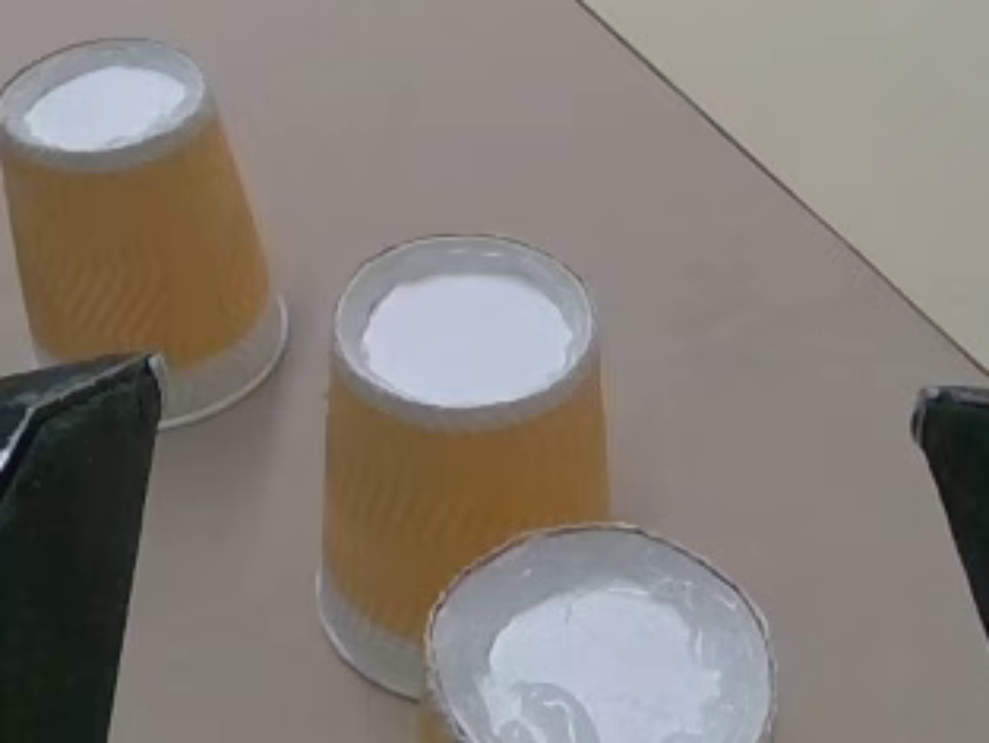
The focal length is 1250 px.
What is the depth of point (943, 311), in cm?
37.2
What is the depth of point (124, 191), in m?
0.291
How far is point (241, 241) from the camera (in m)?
0.325
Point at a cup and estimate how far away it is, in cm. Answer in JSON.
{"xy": [137, 235], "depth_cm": 29.8}
